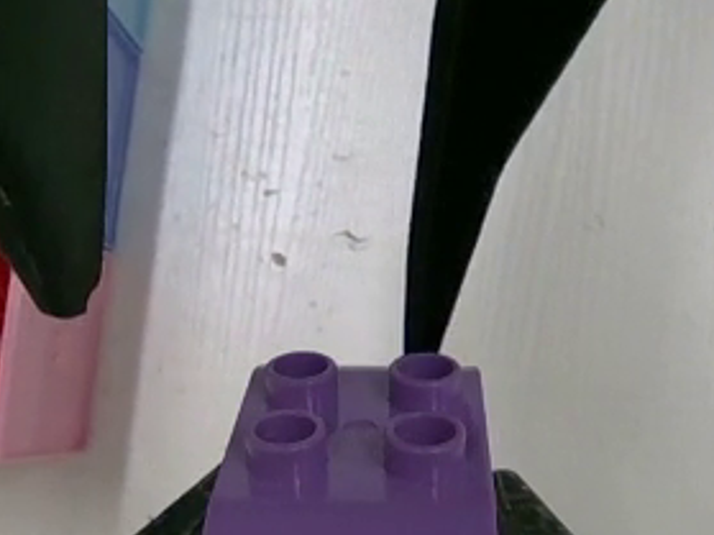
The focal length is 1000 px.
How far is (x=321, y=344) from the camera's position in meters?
0.358

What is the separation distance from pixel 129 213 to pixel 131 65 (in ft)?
0.174

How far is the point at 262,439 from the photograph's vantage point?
0.388 feet

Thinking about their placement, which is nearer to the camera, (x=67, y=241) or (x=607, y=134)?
(x=67, y=241)

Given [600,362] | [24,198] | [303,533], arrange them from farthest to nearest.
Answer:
[600,362] → [24,198] → [303,533]

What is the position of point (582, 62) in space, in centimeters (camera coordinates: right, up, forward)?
(8.1, 7.3, 36.7)

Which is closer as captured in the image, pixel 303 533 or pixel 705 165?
pixel 303 533

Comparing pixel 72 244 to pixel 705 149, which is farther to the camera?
pixel 705 149

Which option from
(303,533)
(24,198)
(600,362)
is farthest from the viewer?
(600,362)

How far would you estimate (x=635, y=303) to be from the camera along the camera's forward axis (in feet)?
1.156

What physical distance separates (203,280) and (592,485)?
15.7 cm

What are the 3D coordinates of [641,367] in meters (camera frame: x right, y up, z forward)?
(0.100, -0.035, 0.349)

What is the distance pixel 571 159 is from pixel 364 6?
0.094 meters

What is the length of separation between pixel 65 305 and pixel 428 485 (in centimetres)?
6.1

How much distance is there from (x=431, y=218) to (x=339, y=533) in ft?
0.123

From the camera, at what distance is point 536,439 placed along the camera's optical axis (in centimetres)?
34.7

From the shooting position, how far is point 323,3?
0.378m

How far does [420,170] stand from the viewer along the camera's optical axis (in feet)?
0.371

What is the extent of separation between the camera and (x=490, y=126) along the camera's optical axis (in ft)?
0.344

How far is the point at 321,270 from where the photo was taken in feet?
1.190

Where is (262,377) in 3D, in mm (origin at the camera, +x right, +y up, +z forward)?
(-13, -15, 134)

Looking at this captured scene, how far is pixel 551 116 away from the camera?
0.365 meters

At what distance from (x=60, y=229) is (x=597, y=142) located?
262mm
